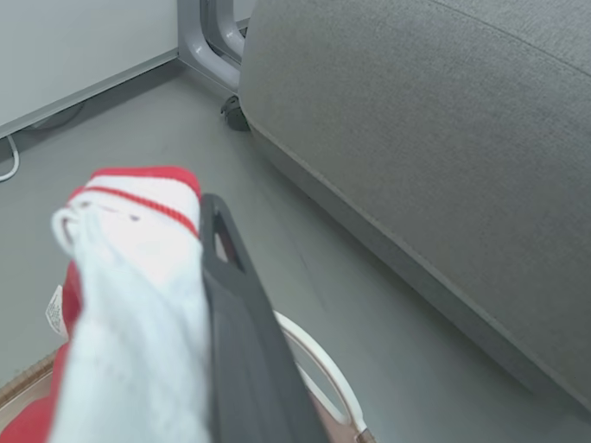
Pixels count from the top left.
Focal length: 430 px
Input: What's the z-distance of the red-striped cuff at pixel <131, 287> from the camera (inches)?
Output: Estimated at 2.7in.
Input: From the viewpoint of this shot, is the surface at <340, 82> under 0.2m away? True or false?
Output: false
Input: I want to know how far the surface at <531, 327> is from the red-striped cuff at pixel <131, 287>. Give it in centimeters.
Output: Close to 40.9cm.
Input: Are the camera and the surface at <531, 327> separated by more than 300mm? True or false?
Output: true
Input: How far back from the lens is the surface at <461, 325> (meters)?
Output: Roughly 0.494m.
